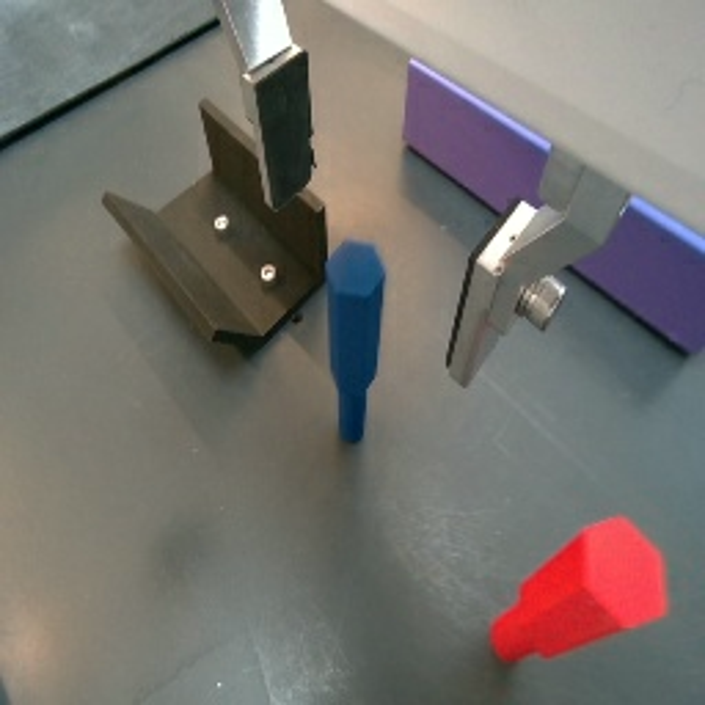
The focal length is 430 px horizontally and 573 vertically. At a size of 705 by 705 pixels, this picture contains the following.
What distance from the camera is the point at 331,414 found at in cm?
24.6

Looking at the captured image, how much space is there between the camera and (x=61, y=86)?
1.204ft

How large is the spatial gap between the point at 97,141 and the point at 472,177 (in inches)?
11.99

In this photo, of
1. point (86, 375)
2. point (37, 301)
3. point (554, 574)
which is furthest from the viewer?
point (37, 301)

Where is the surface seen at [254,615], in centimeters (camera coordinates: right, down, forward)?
(-4.2, 9.3, 20.1)

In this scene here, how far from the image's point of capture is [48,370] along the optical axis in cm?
26.0

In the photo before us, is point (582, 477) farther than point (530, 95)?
Yes

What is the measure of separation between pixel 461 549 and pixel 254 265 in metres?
0.182

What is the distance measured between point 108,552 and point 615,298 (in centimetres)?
31.5

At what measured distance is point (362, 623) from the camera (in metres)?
0.200

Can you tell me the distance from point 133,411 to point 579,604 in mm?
229

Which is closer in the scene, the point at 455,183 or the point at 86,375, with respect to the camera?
the point at 86,375

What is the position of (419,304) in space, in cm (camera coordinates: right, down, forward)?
(4.9, -2.3, 28.0)

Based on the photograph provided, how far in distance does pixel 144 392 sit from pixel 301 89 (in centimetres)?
17.0

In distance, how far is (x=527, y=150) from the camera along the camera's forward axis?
27.2cm

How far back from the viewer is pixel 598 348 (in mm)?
265

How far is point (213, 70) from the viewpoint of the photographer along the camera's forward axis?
400 millimetres

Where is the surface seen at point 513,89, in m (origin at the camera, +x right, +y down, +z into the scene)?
(0.028, -0.033, 0.071)

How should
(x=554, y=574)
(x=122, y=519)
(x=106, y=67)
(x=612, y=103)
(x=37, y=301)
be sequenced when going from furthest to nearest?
(x=106, y=67)
(x=37, y=301)
(x=122, y=519)
(x=554, y=574)
(x=612, y=103)

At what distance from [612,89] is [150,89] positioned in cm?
41.9

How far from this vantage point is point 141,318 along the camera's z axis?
10.87 inches

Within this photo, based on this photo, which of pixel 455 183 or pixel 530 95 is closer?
pixel 530 95

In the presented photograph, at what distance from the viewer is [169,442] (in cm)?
23.9
